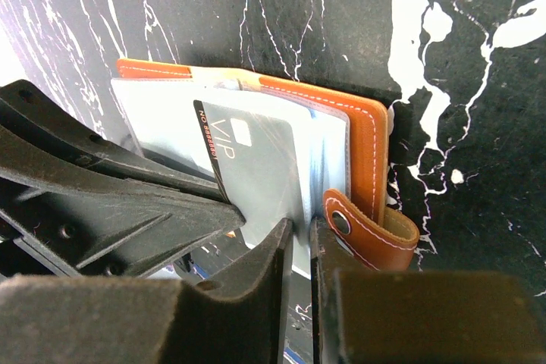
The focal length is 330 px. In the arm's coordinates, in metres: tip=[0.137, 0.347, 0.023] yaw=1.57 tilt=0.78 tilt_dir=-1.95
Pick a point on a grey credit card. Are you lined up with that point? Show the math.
Grey credit card: pixel (249, 139)
Where the gripper would land if lowered straight down: (300, 224)
Error right in the image ≈ -0.021 m
Error up in the image ≈ 0.038 m
Image right, in the arm's axes = (cos(yaw), sin(yaw)) = (cos(1.57), sin(1.57)) = (0.001, 1.000)
Image up, in the arm's axes = (-sin(yaw), cos(yaw)) = (-1.000, 0.001)
Move = error right * image right + error up * image up = -0.021 * (0.001, 1.000) + 0.038 * (-1.000, 0.001) = (-0.038, -0.021) m
New position = tip + move = (0.137, 0.347) + (-0.038, -0.021) = (0.099, 0.326) m
Distance to move = sqrt((-0.038)^2 + (-0.021)^2) = 0.043 m
Lined up (within 0.02 m)? 0.043 >= 0.02, so no
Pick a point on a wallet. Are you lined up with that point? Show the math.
Wallet: pixel (378, 233)
Where the gripper would land if lowered straight down: (300, 224)
Error right in the image ≈ 0.042 m
Error up in the image ≈ 0.024 m (measured in the arm's xy plane; from this camera angle, the point appears below the landing spot)
Image right, in the arm's axes = (cos(yaw), sin(yaw)) = (cos(1.57), sin(1.57)) = (0.001, 1.000)
Image up, in the arm's axes = (-sin(yaw), cos(yaw)) = (-1.000, 0.001)
Move = error right * image right + error up * image up = 0.042 * (0.001, 1.000) + 0.024 * (-1.000, 0.001) = (-0.024, 0.042) m
New position = tip + move = (0.137, 0.347) + (-0.024, 0.042) = (0.113, 0.389) m
Distance to move = sqrt((-0.024)^2 + 0.042^2) = 0.048 m
Lined up (within 0.02 m)? 0.048 >= 0.02, so no
